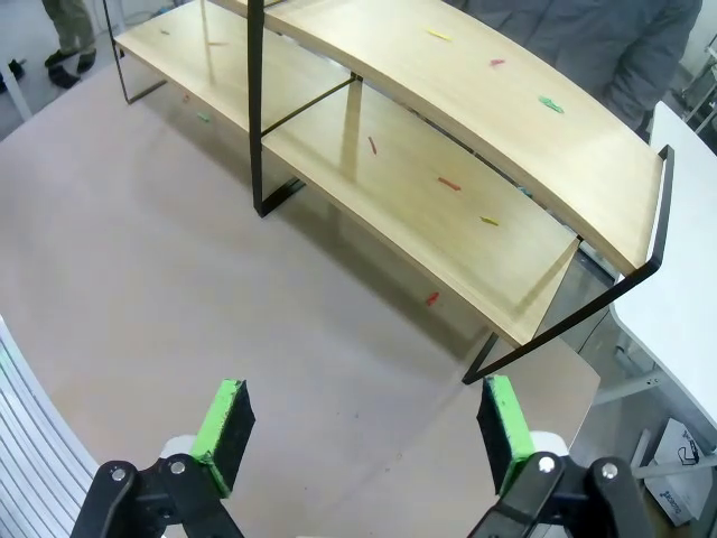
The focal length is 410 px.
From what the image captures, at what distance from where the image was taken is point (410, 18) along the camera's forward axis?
346mm

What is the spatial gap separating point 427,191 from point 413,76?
0.641 ft

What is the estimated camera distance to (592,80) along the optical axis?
0.612 m

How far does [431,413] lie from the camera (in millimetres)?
523

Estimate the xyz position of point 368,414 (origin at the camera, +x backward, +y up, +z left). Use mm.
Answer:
(-510, -179, -12)

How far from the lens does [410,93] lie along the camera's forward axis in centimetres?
28.8

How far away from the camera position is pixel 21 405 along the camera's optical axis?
416 mm

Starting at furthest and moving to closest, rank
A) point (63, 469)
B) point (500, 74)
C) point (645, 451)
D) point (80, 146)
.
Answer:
point (645, 451), point (80, 146), point (63, 469), point (500, 74)

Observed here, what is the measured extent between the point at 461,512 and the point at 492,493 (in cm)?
5.3

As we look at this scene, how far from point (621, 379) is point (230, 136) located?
5.715 ft

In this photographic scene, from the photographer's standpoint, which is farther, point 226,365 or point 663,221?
point 226,365

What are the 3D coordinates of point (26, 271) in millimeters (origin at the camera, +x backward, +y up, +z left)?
(-501, 9, 540)

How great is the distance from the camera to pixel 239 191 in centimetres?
62.7

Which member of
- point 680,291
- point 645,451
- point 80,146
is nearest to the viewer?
point 80,146

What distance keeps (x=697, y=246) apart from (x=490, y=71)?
35.12 inches

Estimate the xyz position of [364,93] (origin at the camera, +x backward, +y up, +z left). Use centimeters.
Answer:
(-54.7, 26.6, -0.9)

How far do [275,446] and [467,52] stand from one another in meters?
0.494

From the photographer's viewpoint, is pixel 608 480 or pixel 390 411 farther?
pixel 390 411

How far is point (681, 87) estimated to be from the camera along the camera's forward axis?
229.2 cm

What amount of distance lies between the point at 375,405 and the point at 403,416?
41mm

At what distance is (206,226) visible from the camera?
1.935 feet

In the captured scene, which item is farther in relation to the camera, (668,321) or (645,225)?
(668,321)

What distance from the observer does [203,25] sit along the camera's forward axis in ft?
1.914
